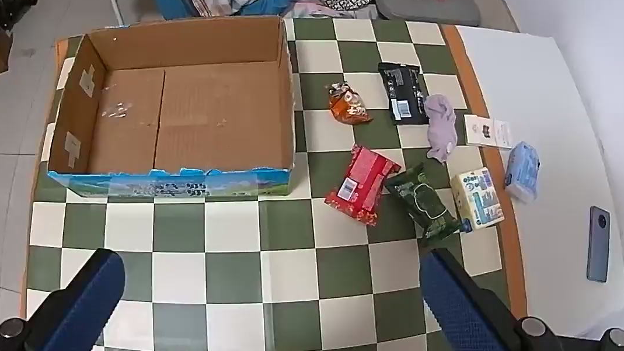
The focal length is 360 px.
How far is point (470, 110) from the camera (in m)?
0.590
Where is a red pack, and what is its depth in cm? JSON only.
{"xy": [361, 185], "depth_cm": 50.1}
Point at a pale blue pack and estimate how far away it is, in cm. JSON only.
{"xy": [523, 170], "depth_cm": 50.3}
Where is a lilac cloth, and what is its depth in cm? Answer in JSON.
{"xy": [441, 125], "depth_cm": 53.4}
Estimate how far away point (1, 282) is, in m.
1.069
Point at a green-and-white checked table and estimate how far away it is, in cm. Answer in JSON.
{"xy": [246, 274], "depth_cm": 47.5}
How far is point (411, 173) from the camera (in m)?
0.523
